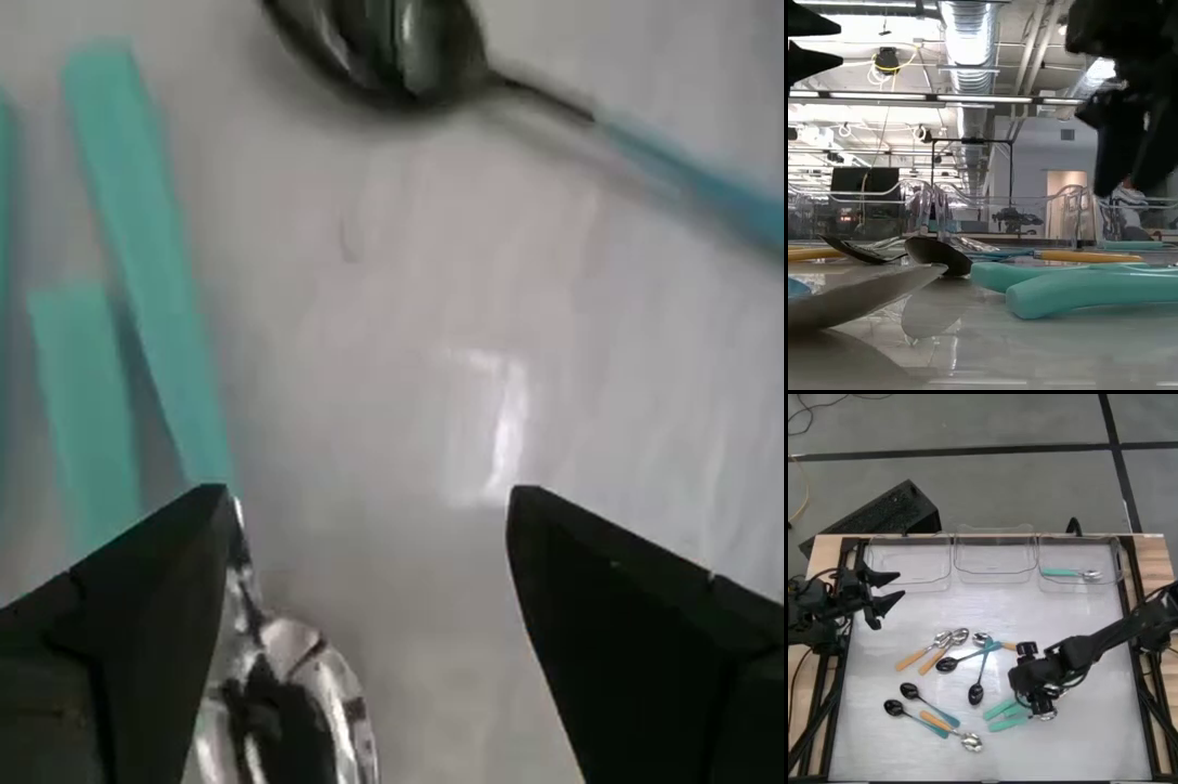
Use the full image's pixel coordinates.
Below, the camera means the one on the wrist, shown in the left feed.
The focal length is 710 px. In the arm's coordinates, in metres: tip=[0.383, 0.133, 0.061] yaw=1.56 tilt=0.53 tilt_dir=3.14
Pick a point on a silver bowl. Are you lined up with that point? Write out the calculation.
Silver bowl: at (297, 675)
Spot straight below the gripper: (349, 516)
Offset right in the picture ≈ -0.013 m
Offset up in the picture ≈ -0.035 m
Picture right, in the arm's axes = (cos(yaw), sin(yaw)) = (cos(1.56), sin(1.56)) = (0.011, 1.000)
Picture up, in the arm's axes = (-sin(yaw), cos(yaw)) = (-1.000, 0.011)
Move = offset right * picture right + offset up * picture up = -0.013 * (0.011, 1.000) + (-0.035) * (-1.000, 0.011) = (0.035, -0.013) m
Goal = tip + move = (0.383, 0.133) + (0.035, -0.013) = (0.418, 0.120) m
Distance to move = sqrt(0.035^2 + (-0.013)^2) = 0.037 m
Lined up (within 0.02 m)? 0.037 >= 0.02, so no
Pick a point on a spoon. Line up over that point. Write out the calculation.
Spoon: at (381, 46)
Spot straight below the gripper: (349, 516)
Offset right in the picture ≈ 0.007 m
Offset up in the picture ≈ 0.113 m
Picture right, in the arm's axes = (cos(yaw), sin(yaw)) = (cos(1.56), sin(1.56)) = (0.011, 1.000)
Picture up, in the arm's axes = (-sin(yaw), cos(yaw)) = (-1.000, 0.011)
Move = offset right * picture right + offset up * picture up = 0.007 * (0.011, 1.000) + 0.113 * (-1.000, 0.011) = (-0.113, 0.008) m
Goal = tip + move = (0.383, 0.133) + (-0.113, 0.008) = (0.270, 0.141) m
Distance to move = sqrt((-0.113)^2 + 0.008^2) = 0.113 m
Lined up to begin with (within 0.02 m)? 0.113 >= 0.02, so no
